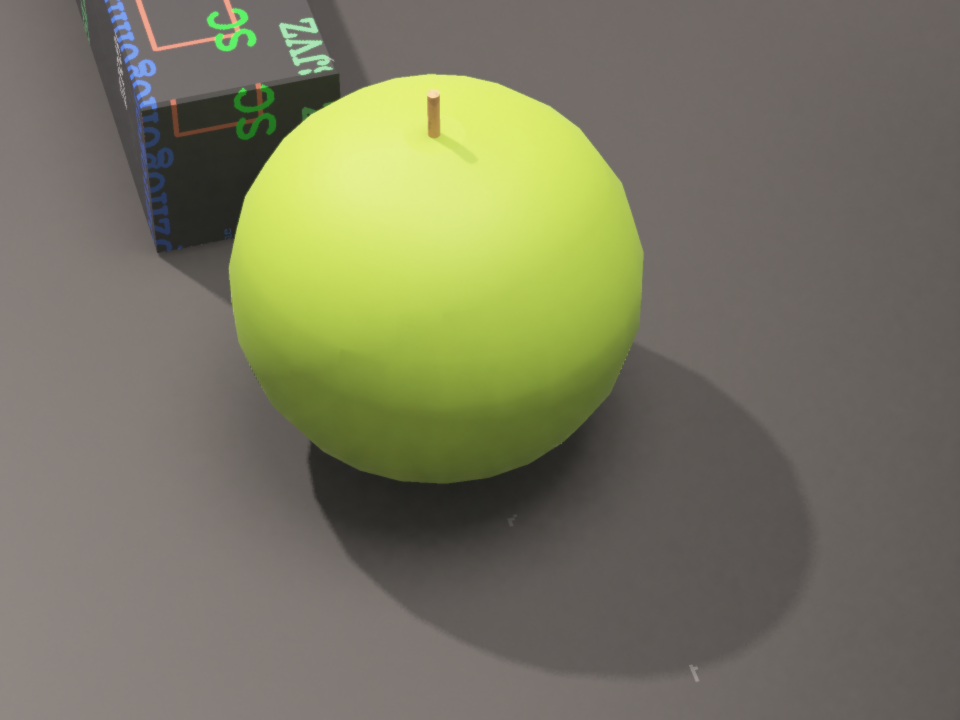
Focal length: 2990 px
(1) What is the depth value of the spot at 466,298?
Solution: 566 mm.
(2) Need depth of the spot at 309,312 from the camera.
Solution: 573 mm.
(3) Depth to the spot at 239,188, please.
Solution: 662 mm.
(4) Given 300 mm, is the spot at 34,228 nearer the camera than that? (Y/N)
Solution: N.
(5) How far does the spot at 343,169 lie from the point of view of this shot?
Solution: 576 mm.
